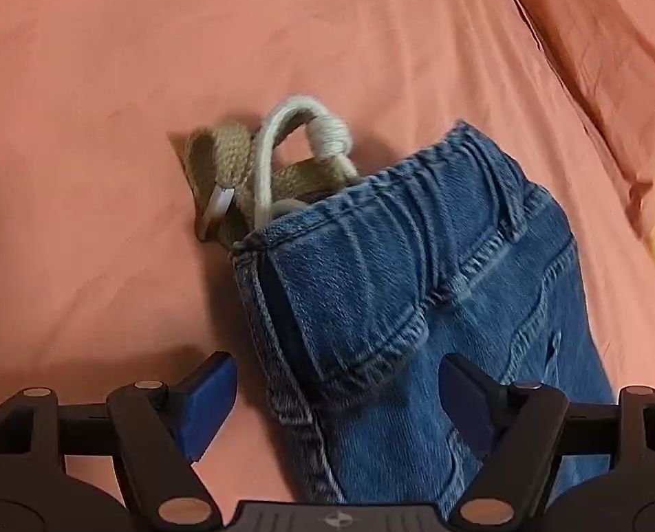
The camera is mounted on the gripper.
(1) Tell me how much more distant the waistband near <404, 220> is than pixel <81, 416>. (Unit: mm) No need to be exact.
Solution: 91 millimetres.
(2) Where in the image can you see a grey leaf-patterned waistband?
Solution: Not in this picture.
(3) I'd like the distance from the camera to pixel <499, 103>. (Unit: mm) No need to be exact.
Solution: 405 millimetres.
